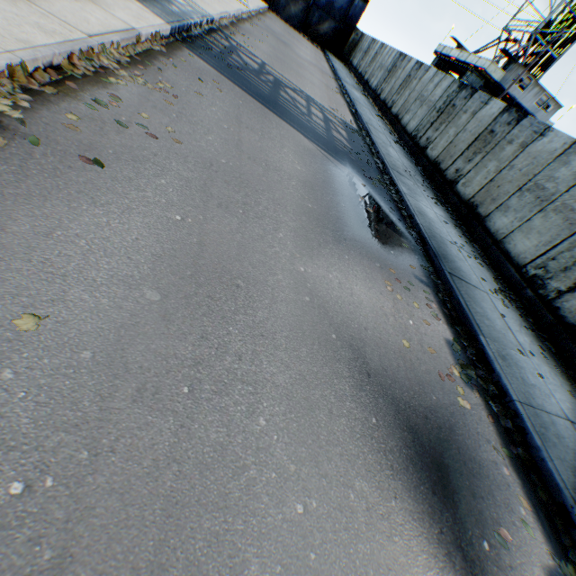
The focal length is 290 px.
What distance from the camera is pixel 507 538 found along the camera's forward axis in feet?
9.42

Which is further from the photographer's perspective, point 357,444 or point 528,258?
point 528,258

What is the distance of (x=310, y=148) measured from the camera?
7.69 m

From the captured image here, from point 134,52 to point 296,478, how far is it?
7.78m

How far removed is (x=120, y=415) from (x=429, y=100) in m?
19.1

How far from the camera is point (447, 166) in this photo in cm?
1201

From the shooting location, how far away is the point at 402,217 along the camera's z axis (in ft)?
26.2

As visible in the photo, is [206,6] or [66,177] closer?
[66,177]

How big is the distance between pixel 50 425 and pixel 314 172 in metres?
6.41

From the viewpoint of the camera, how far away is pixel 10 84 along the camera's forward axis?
10.9 feet

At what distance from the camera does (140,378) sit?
2.11m

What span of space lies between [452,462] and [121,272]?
12.8 feet

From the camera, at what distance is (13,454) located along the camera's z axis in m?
1.56

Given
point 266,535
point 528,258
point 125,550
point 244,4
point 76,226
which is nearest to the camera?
point 125,550

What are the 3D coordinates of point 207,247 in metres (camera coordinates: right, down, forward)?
(-0.93, -0.47, 3.33)

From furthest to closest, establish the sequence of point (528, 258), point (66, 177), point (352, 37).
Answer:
point (352, 37) → point (528, 258) → point (66, 177)

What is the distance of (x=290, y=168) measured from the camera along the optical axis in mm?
6078

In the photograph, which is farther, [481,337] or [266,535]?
[481,337]

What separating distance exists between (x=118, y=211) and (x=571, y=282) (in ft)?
30.2

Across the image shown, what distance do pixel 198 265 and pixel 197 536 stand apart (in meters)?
2.23

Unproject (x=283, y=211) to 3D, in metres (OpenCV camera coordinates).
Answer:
(-0.08, -1.25, 4.75)

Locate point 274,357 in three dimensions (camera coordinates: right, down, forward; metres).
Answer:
(-0.13, 0.68, 2.83)

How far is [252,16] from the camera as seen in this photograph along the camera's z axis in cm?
1992
